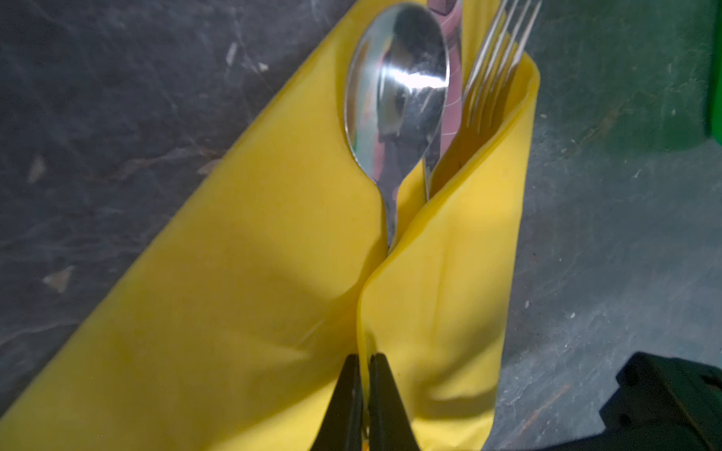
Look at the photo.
> what is distance of the spot at [74, 375] to the camera
Roughly is fine. Answer in a sentence.
The camera is 7 centimeters from the spot at [74, 375].
> Which is the far one, the spot at [643, 207] or the spot at [335, 108]? Answer in a sentence.
The spot at [643, 207] is further.
> What depth would a depth sensor at the camera report for the spot at [188, 7]? Roughly is fine. Tell me briefly.
Looks like 6 centimeters.
> Please estimate how far the spot at [164, 15] lies from the spot at [643, 207]. Roughly is fine. Answer in a sentence.
I get 27 centimeters.
> what is distance of the spot at [164, 15] to the camera
Roughly is fine. Answer in a sentence.
The spot at [164, 15] sits about 6 centimeters away.
> Camera-to-spot at [216, 45] range? Roughly is fine. Tell me briefly.
Somewhere near 7 centimeters.
> How far back from the lens is the spot at [186, 176]? Roughly is fine. Tell me briefly.
Somewhere near 7 centimeters.
